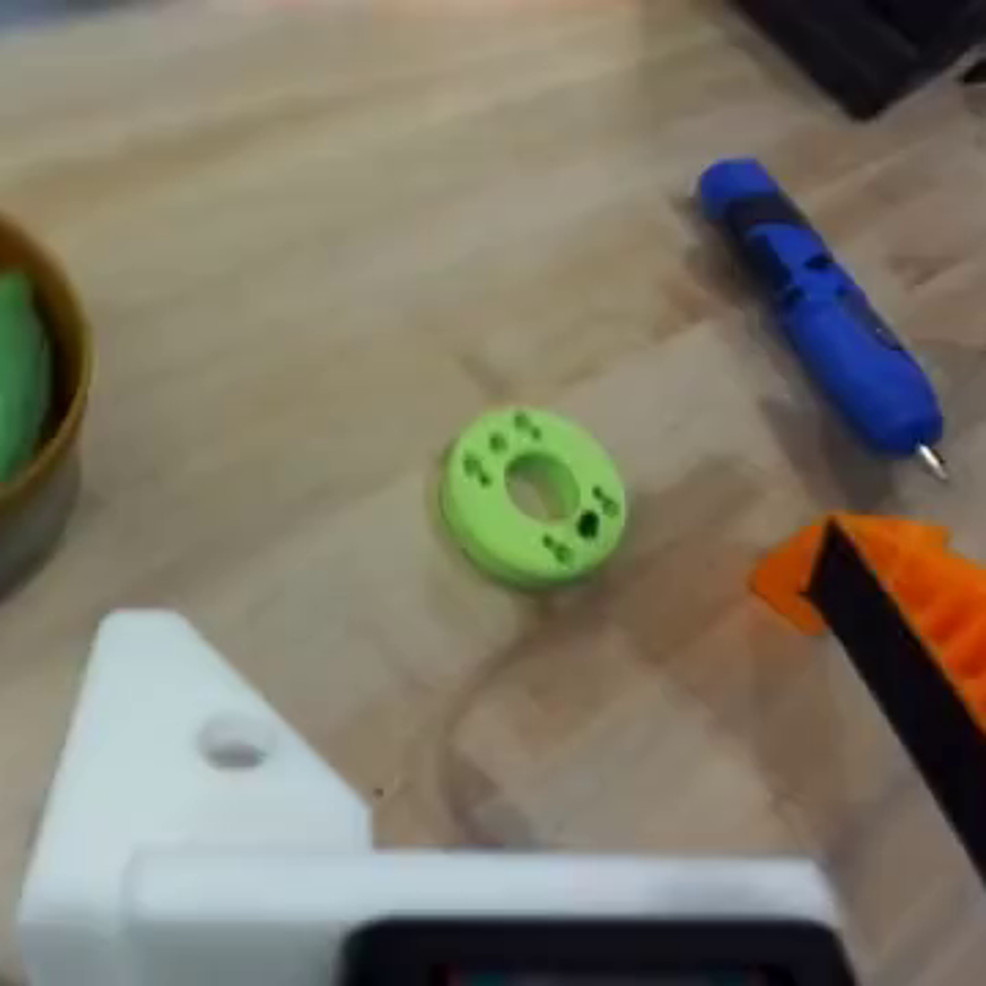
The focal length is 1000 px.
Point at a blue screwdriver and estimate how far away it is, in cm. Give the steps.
Pixel: (861, 368)
Opposite edges: (710, 168), (947, 480)
Size in pixels = sqrt((947 - 710)^2 + (480 - 168)^2) = 392 px
True size: about 22.5 cm
Depth = focal length * true size / size in pixels = 1000 * 22.5 / 392 = 57.4 cm
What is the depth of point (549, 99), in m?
0.633
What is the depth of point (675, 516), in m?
0.503
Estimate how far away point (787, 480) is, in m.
0.536
